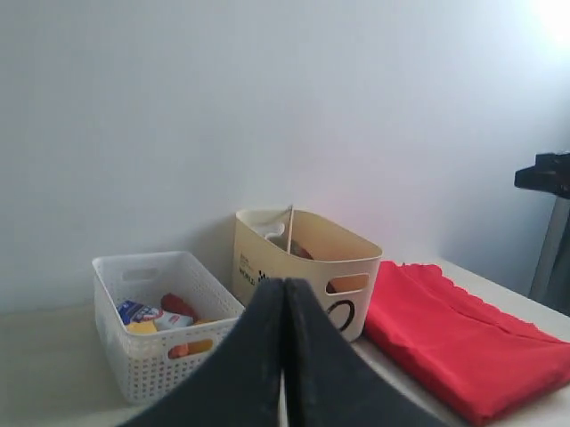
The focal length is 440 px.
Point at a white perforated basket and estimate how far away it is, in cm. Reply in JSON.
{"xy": [152, 365], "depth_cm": 46.8}
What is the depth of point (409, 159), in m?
0.921
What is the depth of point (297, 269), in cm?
58.3
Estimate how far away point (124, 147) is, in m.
0.615
